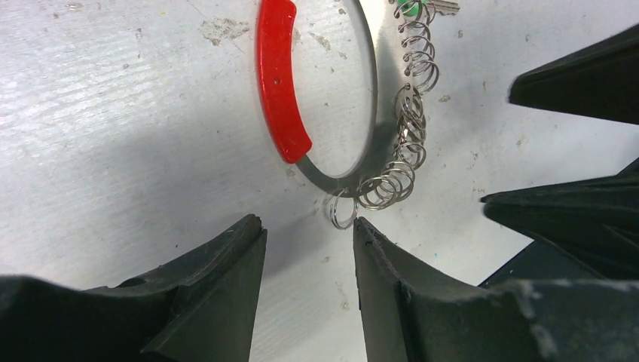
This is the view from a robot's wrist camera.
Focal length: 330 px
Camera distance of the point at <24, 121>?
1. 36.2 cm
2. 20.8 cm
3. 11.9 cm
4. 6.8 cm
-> 3.
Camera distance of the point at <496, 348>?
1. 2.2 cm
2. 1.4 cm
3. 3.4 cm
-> 3.
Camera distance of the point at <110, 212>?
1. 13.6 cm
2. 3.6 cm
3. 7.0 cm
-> 1.
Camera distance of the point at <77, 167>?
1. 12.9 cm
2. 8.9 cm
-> 1.
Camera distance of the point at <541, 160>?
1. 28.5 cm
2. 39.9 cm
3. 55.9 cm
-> 1.
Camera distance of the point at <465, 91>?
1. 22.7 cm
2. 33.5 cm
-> 1.
